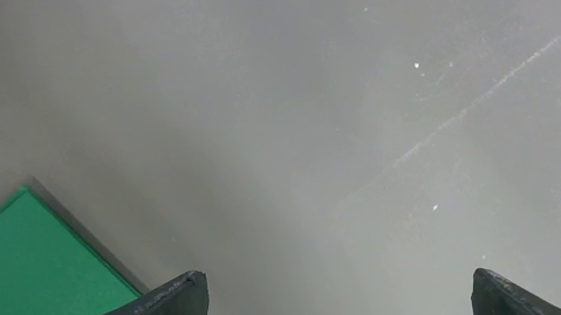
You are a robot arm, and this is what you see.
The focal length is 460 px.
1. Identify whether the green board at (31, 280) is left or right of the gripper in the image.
Pretty sure it's left.
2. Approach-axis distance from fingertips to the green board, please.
Roughly 0.079 meters.
